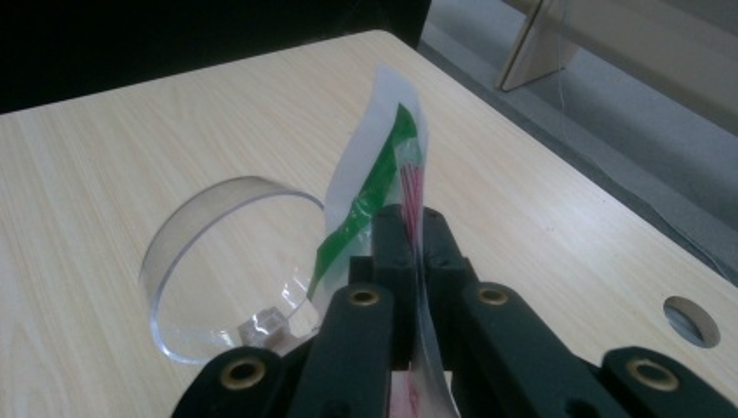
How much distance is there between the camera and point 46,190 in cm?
32.4

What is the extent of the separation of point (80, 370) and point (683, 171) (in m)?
2.158

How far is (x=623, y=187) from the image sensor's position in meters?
1.545

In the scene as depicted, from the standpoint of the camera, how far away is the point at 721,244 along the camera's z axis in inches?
56.28

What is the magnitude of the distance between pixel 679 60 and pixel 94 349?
1.738 metres

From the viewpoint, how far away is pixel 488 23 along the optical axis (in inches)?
89.22

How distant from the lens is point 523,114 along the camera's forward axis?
69.07 inches

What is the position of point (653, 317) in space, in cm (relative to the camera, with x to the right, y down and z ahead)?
(25.9, 9.9, 34.1)

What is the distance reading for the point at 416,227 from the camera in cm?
9.3

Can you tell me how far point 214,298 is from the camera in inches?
11.35

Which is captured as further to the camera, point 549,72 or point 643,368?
point 549,72

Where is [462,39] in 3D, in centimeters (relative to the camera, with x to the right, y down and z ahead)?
(52.4, -95.0, 210.8)

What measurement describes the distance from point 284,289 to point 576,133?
1.880m

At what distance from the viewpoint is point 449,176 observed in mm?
414

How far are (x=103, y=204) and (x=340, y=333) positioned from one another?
346 millimetres

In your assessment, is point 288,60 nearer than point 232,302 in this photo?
No

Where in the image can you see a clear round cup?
(209,262)

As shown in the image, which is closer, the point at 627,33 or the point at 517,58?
the point at 627,33
